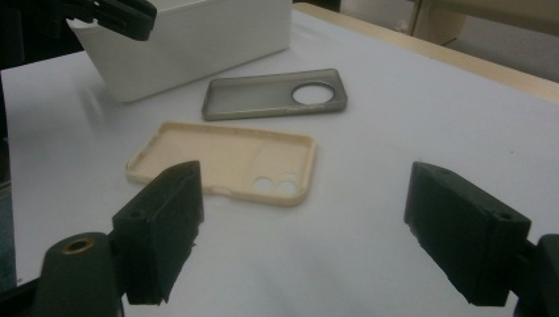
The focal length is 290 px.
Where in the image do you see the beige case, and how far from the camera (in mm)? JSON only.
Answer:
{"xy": [227, 161], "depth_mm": 273}

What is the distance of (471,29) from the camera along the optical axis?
6.850 ft

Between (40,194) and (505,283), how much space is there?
0.328 meters

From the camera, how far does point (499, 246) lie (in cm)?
6.5

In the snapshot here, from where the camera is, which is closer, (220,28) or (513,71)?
(220,28)

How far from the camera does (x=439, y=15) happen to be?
170.8 cm

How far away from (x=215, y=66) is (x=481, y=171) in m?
0.326

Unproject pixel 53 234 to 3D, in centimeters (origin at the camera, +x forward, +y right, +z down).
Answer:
(22.5, -17.9, 5.9)

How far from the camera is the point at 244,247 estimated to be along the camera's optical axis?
210mm

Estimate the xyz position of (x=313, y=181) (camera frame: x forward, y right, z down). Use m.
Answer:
(0.253, 0.031, 0.019)

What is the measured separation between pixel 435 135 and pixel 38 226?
0.367 meters

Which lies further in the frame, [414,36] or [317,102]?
[414,36]

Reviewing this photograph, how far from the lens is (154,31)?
317mm

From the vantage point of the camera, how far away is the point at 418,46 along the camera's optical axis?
475 mm

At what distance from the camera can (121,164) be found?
0.917 feet

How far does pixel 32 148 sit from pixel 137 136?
0.111 meters

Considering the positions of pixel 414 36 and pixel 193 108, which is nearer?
pixel 193 108

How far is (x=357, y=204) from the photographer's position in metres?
0.233
